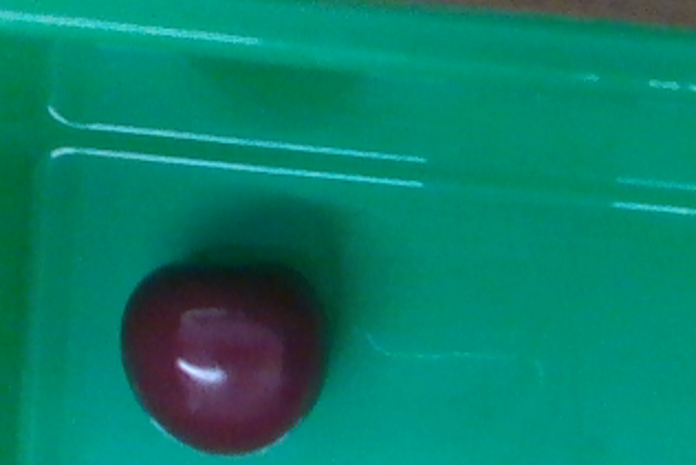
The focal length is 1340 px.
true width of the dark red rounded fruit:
5.1 centimeters
